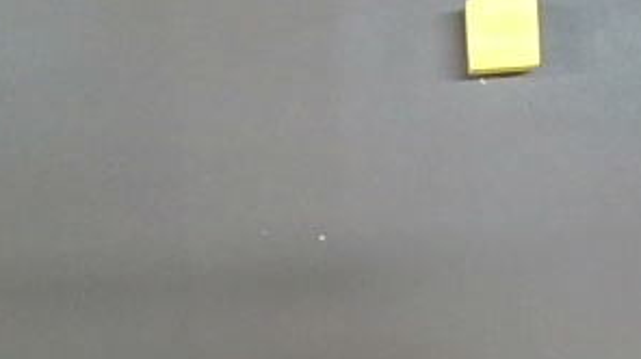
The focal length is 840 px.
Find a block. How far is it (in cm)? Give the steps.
Position in the image: (501, 33)
Edge pixels: (464, 37), (540, 33)
Span in the image = √((540 − 464)² + (37 − 33)²) = 76 px
Physical span ≈ 5.3 cm
Distance = focal length × physical span ÷ span in the image = 840 × 5.3 ÷ 76 = 58.6 cm
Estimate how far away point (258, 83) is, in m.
0.637
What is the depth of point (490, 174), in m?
0.646
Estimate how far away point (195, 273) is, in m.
0.664
